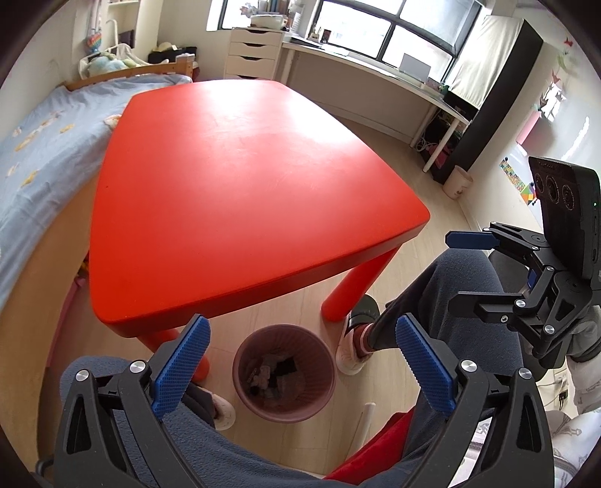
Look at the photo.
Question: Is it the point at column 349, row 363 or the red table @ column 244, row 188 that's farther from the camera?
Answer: the point at column 349, row 363

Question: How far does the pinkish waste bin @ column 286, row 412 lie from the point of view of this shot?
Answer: 42.5 cm

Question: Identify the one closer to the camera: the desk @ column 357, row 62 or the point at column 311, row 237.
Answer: the point at column 311, row 237

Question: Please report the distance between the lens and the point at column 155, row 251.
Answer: 20.4 cm

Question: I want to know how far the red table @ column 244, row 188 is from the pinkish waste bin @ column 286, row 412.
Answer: 45.9 cm

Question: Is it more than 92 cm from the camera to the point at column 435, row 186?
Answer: yep

